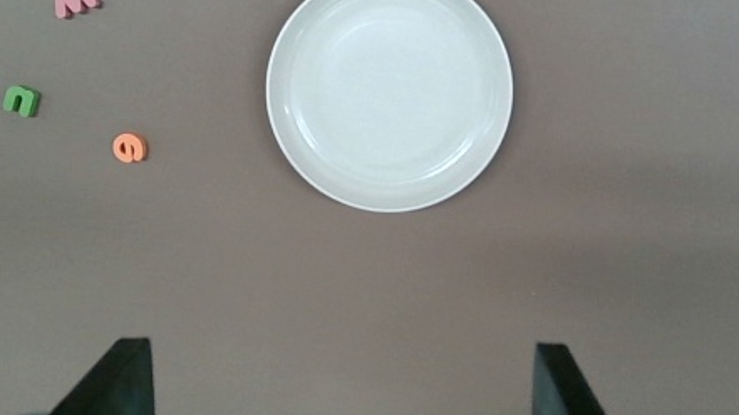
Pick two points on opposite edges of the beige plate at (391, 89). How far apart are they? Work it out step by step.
Actual size ≈ 20.0 cm
Edges: (265, 90), (513, 90)
Size in the image = 513 - 265 = 248 px
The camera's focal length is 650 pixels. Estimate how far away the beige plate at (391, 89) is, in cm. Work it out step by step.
Depth = focal length × actual size / size in the image = 650 × 20.0 / 248 = 52.4 cm
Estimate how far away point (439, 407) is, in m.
0.60
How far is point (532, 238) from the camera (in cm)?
56.6
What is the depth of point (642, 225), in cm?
56.1
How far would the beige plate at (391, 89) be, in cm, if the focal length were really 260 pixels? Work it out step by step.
Depth = focal length × actual size / size in the image = 260 × 20.0 / 248 = 21.0 cm
